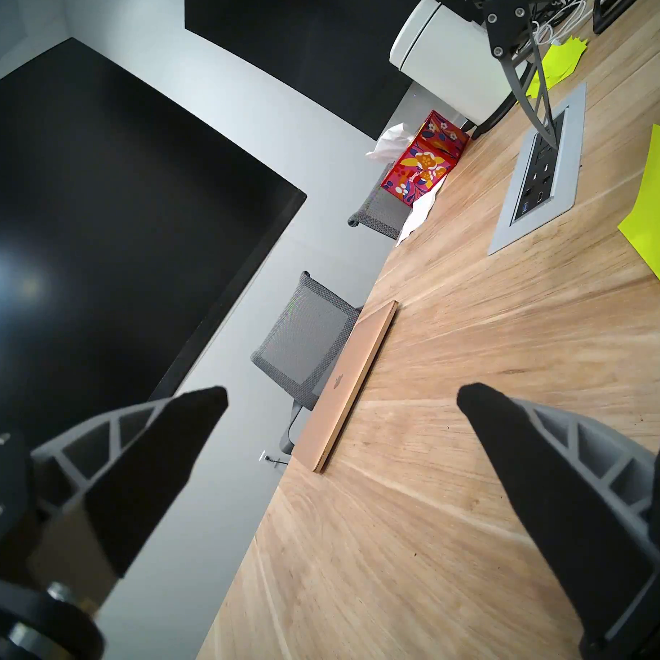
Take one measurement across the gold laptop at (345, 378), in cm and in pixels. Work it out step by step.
True size ≈ 30.5 cm
Opposite edges: (304, 465), (381, 306)
Apparent size = sqrt((381 - 304)^2 + (465 - 306)^2) = 177 px
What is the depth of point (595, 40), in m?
0.423
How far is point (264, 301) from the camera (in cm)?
245.4
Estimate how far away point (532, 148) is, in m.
0.448
